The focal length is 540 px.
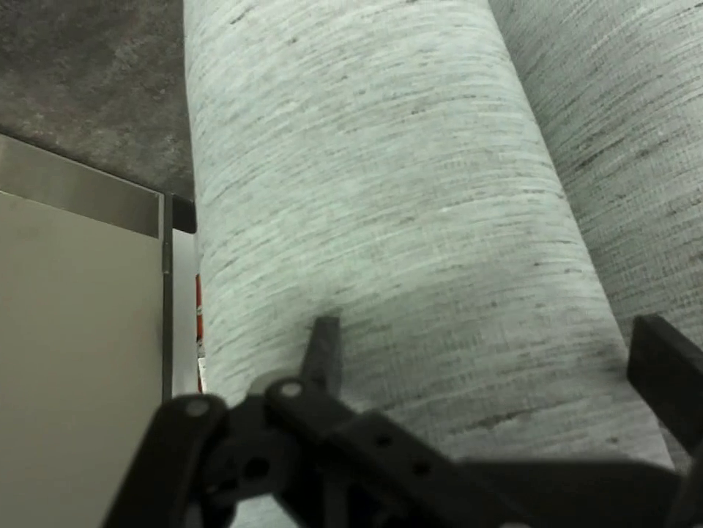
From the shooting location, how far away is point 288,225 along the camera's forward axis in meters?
0.18

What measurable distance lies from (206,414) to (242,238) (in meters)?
0.09

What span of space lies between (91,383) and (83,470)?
0.26m

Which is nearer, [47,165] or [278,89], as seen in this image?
[278,89]

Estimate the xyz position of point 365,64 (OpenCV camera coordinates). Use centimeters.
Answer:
(0.5, -7.2, 19.5)

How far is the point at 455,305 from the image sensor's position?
0.16m

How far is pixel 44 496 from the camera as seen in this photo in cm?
153.5

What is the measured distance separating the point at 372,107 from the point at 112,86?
169.8cm

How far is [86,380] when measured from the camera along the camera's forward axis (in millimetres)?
1735

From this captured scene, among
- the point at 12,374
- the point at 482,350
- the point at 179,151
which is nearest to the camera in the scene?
the point at 482,350

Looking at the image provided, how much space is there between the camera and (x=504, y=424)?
14.9 centimetres

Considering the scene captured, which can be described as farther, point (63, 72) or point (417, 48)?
point (63, 72)

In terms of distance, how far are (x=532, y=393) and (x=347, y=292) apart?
62mm

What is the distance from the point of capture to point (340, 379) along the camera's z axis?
0.496ft

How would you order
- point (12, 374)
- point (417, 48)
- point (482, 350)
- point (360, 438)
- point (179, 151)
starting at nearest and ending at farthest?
point (360, 438) → point (482, 350) → point (417, 48) → point (12, 374) → point (179, 151)

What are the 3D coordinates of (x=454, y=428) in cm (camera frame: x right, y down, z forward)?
(2.9, 4.6, 15.0)

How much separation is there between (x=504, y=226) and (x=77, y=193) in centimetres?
204.7

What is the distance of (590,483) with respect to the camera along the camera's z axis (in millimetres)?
87

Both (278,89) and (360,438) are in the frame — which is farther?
(278,89)

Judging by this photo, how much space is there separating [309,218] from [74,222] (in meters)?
1.96

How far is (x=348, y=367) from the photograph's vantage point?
0.16 meters

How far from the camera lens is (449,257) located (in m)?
0.17

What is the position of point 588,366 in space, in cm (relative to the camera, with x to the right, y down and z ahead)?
(7.1, 3.1, 15.7)
